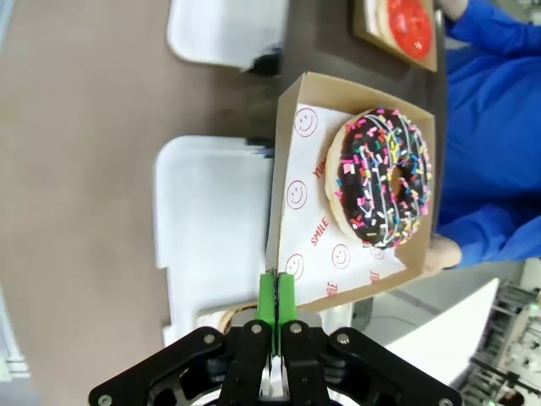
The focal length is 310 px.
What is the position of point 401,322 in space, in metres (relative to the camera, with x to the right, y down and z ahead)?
(0.473, 0.407, 0.990)

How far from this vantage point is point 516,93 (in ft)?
1.266

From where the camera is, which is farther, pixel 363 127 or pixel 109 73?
pixel 109 73

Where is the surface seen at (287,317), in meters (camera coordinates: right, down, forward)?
(0.006, 0.041, 0.113)

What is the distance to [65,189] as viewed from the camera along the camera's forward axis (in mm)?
346

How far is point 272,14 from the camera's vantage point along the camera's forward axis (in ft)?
1.423

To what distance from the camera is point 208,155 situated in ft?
1.374

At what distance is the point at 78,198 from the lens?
0.357 meters

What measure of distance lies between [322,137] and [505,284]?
576.2cm

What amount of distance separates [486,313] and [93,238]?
1.777 m

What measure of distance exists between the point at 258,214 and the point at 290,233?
0.322 m

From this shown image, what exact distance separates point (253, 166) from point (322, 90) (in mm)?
307

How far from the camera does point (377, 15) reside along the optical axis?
27.1 cm

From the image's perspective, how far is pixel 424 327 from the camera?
926 millimetres

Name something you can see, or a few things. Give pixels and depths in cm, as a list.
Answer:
- cardboard box (308, 220): 17.2 cm

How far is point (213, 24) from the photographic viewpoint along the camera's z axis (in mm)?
395

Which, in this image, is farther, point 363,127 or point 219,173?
point 219,173

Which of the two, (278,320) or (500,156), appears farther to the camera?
(500,156)
